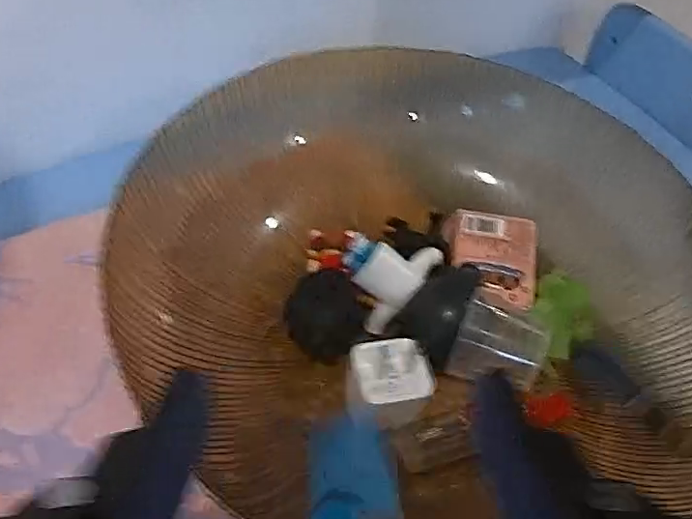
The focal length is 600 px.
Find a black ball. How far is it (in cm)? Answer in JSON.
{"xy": [329, 317], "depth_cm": 24.2}
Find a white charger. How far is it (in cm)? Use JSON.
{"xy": [391, 375], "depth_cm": 21.8}
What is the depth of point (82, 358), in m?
0.24
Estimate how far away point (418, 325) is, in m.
0.24
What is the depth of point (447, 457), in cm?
21.8
